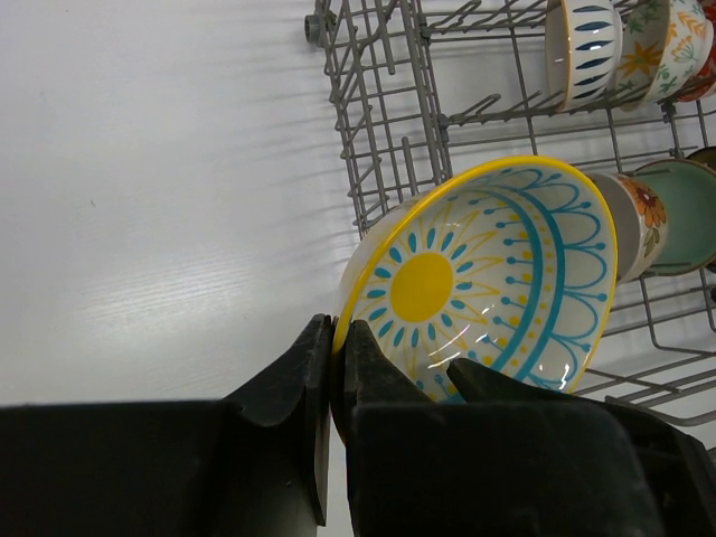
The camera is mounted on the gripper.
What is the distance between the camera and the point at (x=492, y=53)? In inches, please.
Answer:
19.9 in
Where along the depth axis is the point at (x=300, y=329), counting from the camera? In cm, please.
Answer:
45.5 cm
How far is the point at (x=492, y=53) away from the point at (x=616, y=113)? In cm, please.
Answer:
16.8 cm
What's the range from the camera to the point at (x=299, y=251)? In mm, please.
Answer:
459 mm
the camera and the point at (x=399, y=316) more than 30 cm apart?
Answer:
No
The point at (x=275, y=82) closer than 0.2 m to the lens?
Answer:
No
